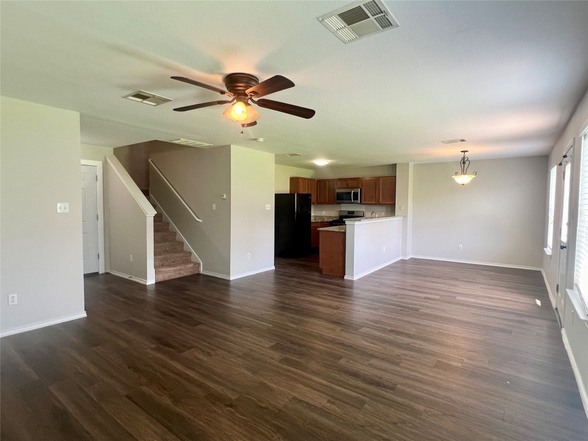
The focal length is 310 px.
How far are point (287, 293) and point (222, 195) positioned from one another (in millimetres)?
2167

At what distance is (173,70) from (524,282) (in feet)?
20.9

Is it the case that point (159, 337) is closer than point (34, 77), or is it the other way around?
point (34, 77)

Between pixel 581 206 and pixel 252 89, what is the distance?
3.10m

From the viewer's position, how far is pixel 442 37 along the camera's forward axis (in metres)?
1.85

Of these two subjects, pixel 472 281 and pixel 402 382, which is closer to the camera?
pixel 402 382

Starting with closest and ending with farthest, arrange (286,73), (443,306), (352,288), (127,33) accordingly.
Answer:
1. (127,33)
2. (286,73)
3. (443,306)
4. (352,288)

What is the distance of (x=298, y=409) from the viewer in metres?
2.10

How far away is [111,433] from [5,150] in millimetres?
2946

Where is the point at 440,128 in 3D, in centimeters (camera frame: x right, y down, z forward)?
(196, -122, 408)

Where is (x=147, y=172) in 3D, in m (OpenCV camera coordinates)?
(-3.65, -1.19, 7.61)

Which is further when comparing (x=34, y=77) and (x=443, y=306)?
(x=443, y=306)

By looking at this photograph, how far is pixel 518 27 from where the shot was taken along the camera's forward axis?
174 centimetres

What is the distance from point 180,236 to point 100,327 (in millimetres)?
3156

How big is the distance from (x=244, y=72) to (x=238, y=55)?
25 cm

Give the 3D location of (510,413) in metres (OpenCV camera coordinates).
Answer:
(1.46, 1.30, 2.06)

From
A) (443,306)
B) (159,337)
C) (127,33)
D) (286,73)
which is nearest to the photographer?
(127,33)

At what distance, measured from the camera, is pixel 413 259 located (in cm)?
770

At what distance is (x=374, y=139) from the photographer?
4820 millimetres

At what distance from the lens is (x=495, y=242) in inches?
273

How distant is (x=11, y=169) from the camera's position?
10.2 ft

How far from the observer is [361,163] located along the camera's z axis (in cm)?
799

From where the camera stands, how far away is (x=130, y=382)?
2.38 meters
